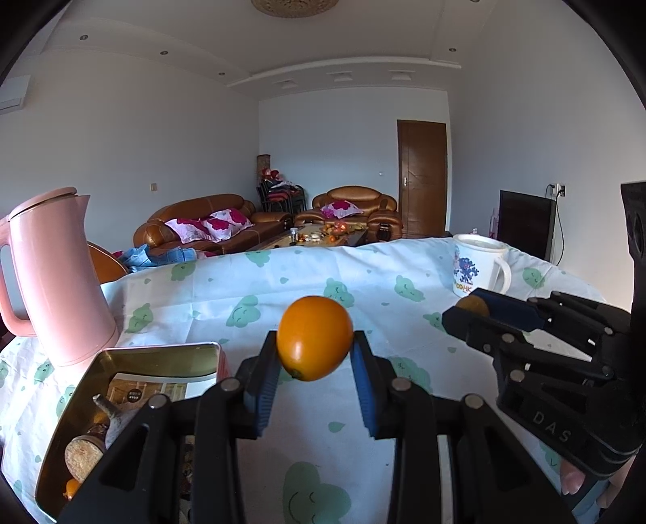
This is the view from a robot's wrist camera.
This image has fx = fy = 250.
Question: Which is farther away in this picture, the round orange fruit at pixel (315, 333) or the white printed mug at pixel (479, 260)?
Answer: the white printed mug

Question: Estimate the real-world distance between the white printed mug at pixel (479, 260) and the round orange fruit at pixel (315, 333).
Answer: approximately 0.339 m

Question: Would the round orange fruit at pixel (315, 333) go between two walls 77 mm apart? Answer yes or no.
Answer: yes

